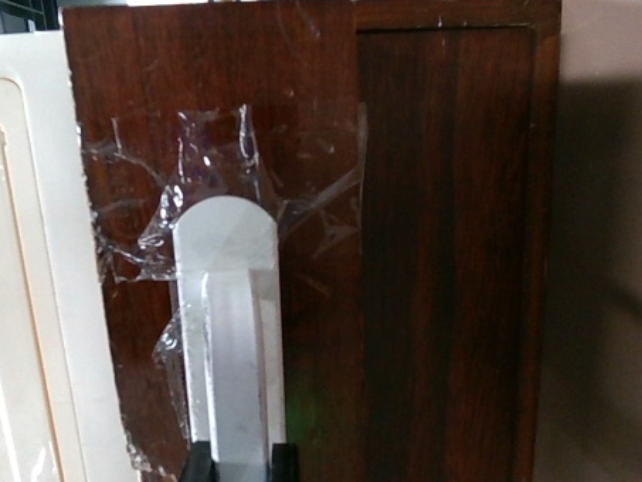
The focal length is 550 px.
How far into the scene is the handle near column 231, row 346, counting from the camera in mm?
135 millimeters, roughly.

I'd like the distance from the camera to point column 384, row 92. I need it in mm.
The camera is 244 millimeters from point column 384, row 92.

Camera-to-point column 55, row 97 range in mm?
About 233 millimeters from the camera.

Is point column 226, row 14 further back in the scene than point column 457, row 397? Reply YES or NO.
NO.

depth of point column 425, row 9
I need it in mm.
242 millimeters.

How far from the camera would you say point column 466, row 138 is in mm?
Around 254 millimeters.

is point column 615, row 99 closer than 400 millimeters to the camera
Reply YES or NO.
YES.

